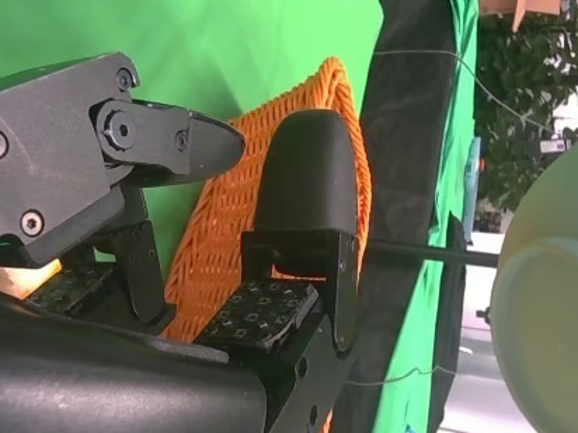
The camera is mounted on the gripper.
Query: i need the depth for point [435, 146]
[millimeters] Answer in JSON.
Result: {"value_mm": 1016}
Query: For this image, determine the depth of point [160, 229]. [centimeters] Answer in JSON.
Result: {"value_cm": 33.8}
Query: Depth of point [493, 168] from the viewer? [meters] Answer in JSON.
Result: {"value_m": 3.960}
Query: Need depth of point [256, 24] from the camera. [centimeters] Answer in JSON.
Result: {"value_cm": 44.9}
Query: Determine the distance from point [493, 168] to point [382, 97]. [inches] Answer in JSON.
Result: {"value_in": 124.1}
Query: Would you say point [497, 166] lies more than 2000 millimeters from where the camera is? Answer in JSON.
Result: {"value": true}
